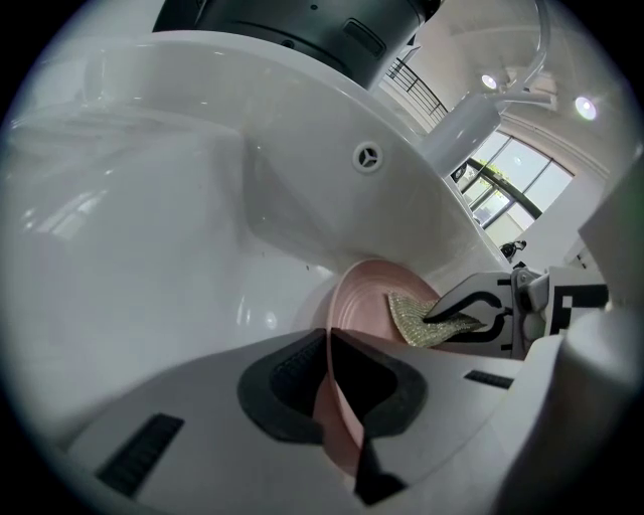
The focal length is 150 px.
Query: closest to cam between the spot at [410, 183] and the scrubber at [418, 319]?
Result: spot at [410, 183]
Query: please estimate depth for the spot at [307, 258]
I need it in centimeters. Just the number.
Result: 15.6
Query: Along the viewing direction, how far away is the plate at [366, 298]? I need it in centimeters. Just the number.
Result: 16.6
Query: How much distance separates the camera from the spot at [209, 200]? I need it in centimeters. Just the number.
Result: 7.5
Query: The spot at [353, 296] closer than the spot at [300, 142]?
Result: no
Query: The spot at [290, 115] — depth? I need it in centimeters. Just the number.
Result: 8.2
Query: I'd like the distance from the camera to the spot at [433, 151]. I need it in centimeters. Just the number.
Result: 12.8
